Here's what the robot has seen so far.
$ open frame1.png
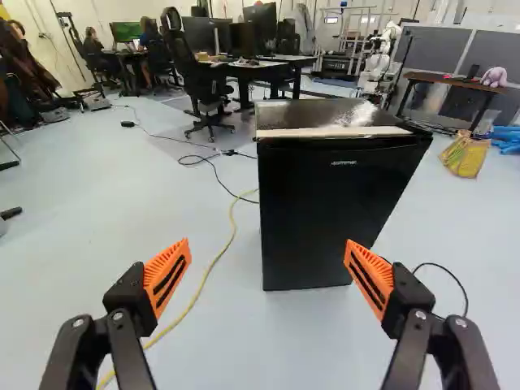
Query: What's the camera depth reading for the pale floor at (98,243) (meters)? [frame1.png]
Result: Around 1.20 m.
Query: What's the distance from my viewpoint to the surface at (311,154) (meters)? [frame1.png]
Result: I'd estimate 0.50 m.
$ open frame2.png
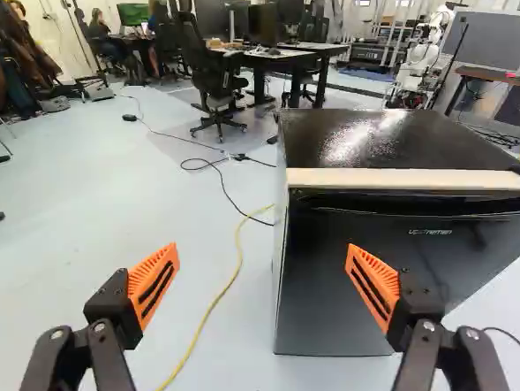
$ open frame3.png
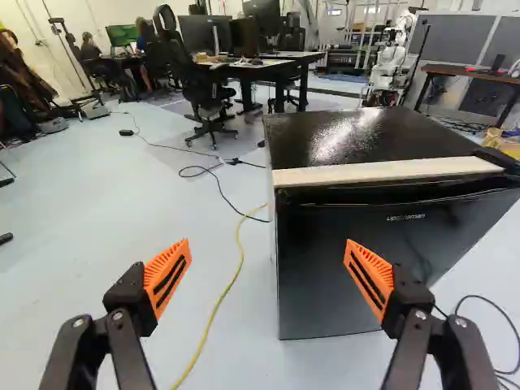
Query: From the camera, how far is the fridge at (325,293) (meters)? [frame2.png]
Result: It's 0.47 m away.
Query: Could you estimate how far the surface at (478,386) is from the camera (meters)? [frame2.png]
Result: Looks like 0.07 m.
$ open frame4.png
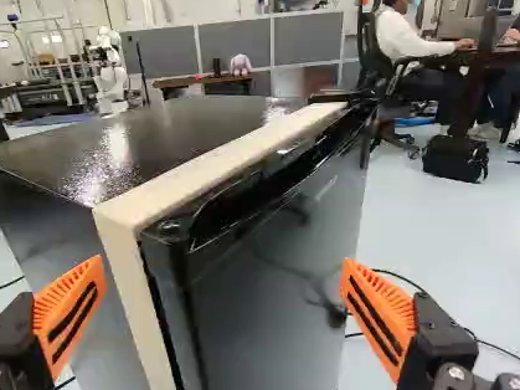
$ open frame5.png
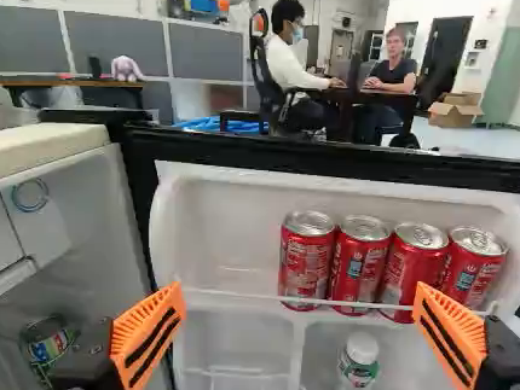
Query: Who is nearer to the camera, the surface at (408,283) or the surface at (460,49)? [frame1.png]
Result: The closer one is the surface at (408,283).
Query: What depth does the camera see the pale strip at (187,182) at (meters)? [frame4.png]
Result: That's 0.23 m.
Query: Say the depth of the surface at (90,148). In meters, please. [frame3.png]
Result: 2.43 m or so.
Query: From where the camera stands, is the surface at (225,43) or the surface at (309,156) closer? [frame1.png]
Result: The closer one is the surface at (309,156).
